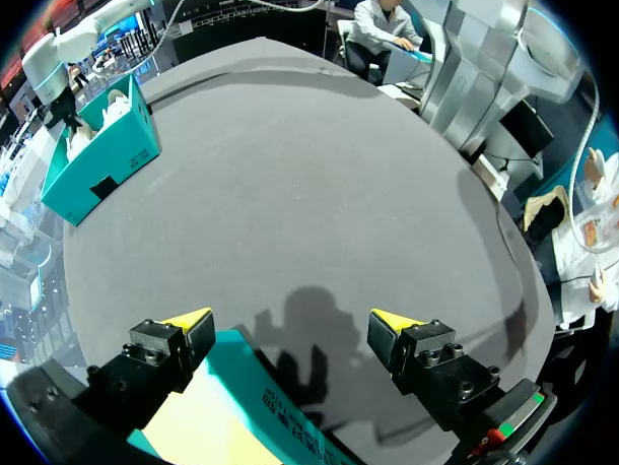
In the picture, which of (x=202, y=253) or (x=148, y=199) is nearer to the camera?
(x=202, y=253)

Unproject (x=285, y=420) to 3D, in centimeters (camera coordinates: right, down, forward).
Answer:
(-2.2, 18.7, 15.1)

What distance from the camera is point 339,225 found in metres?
0.327

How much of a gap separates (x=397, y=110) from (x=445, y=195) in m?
0.272

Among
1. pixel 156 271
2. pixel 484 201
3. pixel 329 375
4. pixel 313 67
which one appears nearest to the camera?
pixel 329 375

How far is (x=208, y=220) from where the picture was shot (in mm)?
316

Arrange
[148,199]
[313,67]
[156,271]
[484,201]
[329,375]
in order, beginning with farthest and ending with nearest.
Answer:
1. [313,67]
2. [484,201]
3. [148,199]
4. [156,271]
5. [329,375]

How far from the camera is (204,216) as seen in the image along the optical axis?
0.319 m

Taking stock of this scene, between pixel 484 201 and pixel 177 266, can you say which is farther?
pixel 484 201

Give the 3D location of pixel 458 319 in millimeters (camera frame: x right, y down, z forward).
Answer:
(252, 144, 276)

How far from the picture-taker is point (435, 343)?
0.215 feet

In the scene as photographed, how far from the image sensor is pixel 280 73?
0.517 meters

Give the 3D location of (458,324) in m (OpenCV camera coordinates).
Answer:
(0.251, 0.152, 0.272)

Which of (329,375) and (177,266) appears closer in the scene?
(329,375)

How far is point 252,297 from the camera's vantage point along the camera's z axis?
0.276m

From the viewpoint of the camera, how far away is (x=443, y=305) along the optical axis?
28.5cm

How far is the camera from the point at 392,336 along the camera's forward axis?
8.2cm

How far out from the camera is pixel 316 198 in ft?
1.127

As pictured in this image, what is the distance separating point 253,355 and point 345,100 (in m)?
0.568

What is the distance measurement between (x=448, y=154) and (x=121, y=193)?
0.758 m

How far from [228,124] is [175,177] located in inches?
6.59

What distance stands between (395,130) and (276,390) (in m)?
0.539

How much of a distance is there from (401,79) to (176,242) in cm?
140.6
